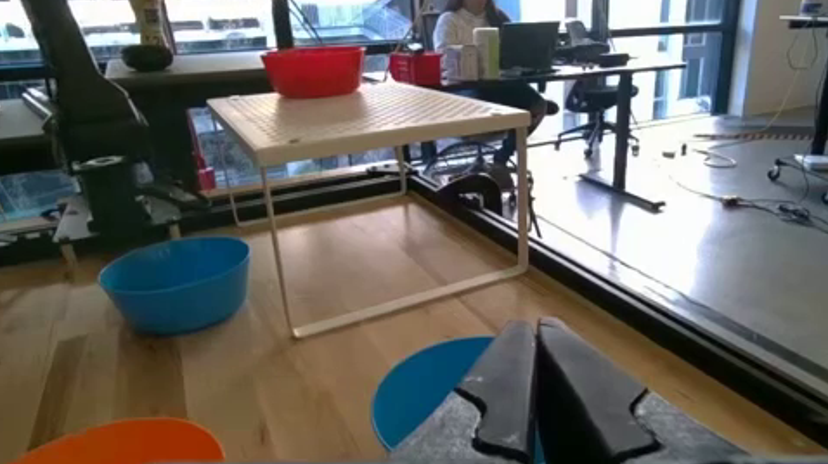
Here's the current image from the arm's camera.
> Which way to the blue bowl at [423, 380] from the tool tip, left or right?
left
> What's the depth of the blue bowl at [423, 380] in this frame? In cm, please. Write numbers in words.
thirty-three centimetres
